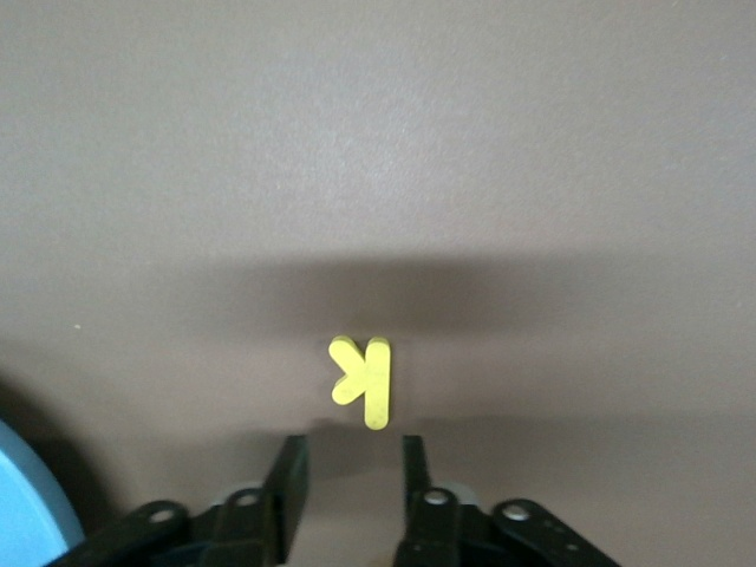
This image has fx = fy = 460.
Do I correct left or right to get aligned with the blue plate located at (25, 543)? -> Left.
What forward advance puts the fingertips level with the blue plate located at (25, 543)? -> 0.7 cm.
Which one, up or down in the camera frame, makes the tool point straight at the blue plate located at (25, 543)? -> Down.
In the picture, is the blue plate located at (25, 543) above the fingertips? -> No.
